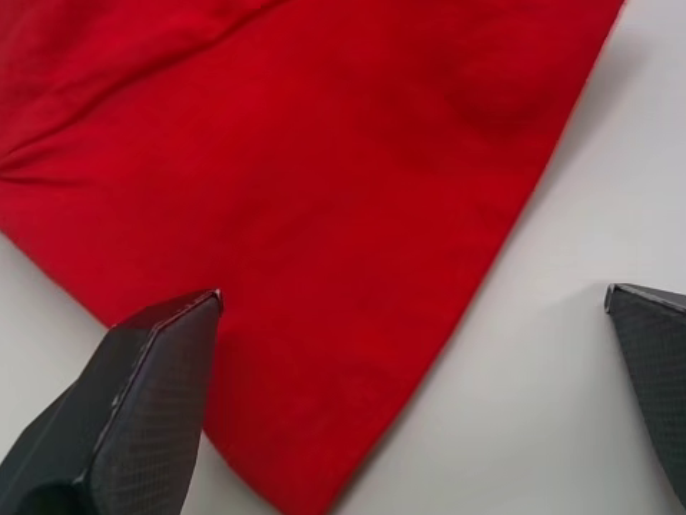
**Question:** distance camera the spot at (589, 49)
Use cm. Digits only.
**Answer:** 9.5

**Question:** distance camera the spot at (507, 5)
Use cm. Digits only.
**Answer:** 9.8

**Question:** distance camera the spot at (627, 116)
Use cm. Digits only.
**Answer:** 11.0

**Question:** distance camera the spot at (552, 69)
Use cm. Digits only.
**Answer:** 9.7

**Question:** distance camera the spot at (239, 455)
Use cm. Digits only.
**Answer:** 10.0

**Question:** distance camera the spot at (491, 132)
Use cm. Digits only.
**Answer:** 10.0

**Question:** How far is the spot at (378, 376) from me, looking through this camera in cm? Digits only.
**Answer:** 9.1

